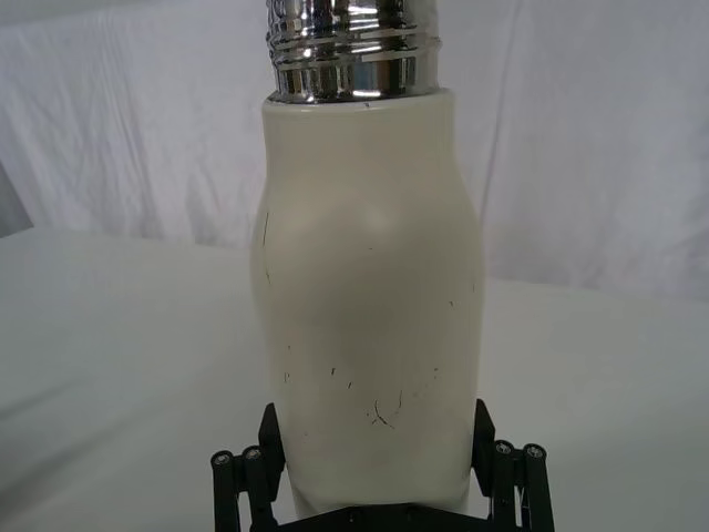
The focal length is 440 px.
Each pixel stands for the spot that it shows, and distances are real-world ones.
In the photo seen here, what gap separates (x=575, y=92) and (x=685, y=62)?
0.279ft

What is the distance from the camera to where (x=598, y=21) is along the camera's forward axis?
15.07 inches

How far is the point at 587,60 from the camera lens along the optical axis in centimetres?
39.7

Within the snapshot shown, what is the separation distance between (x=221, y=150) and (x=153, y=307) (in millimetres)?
251

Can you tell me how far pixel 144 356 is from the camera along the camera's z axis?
377mm

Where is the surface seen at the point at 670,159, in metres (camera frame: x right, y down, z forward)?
(0.292, -0.107, 0.404)

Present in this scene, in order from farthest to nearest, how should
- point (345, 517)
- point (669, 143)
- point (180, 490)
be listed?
point (669, 143) → point (180, 490) → point (345, 517)

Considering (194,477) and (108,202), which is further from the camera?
(108,202)

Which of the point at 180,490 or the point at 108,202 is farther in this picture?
the point at 108,202

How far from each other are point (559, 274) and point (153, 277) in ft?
1.552

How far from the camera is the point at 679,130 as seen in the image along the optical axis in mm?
393

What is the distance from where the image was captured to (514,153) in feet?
1.478

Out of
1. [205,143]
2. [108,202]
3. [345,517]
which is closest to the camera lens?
[345,517]

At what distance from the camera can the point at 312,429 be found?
13.3 cm

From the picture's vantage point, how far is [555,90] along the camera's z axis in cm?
41.5

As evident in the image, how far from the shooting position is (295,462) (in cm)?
14.5

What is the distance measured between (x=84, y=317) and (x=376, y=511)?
1.397ft

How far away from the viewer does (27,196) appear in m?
0.810

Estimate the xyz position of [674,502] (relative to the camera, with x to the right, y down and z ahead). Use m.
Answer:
(0.160, 0.117, 0.220)

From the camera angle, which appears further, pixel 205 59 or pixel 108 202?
pixel 108 202

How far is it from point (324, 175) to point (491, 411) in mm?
240

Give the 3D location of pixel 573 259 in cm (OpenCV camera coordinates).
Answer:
(23.5, -1.4, 47.4)

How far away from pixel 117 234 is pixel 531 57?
2.268 ft
